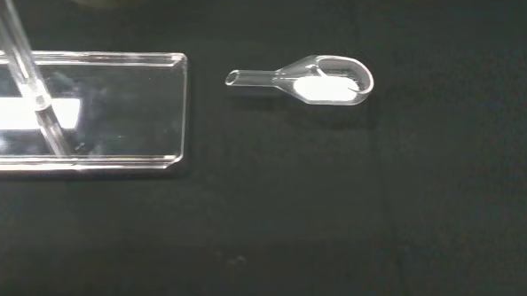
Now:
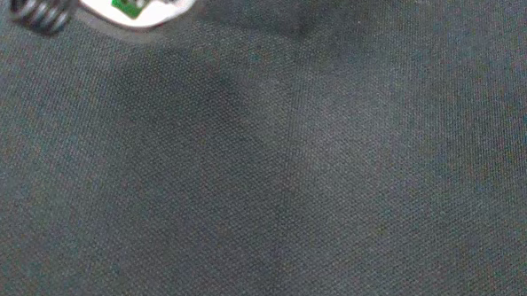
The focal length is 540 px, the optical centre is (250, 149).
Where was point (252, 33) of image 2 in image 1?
[357, 128]
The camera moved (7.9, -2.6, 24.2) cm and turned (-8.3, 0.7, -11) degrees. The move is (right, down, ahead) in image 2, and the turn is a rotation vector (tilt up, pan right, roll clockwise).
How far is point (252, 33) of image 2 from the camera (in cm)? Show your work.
Match in image 1: (357, 128)
Lens distortion: small
Corrected for the turn = (357, 128) rotated by (8.3, -0.7, 11) degrees = (361, 70)
Shift in x = 361 - 252 = 109 px
Pixels from centre = 361 - 250 = 111 px
Depth = (focal length * move right - pixels from centre * move ahead) / shift = (540 * 7.9 - 111 * 24.2) / 109 = (4266 - 2686.2) / 109 = 1579.8 / 109 = 14.5 cm
